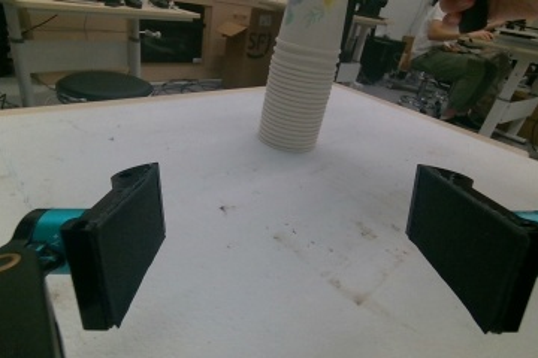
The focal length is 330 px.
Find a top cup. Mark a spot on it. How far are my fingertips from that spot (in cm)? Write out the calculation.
Where the fingertips would meet: pixel (284, 200), depth ≈ 11.4 cm
Top cup: pixel (313, 24), depth ≈ 31.1 cm
Forward = object depth - fingertip depth = 31.1 - 11.4 = 19.7 cm
Right of the fingertips ≈ 4.4 cm
Down from the fingertips ≈ -15.6 cm
Straight-line distance = √(forward² + right² + down²) = √(19.7² + 4.4² + (-15.6)²) = 25.5 cm
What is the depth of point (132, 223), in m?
0.081
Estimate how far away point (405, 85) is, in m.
3.628
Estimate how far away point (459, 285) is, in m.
0.081
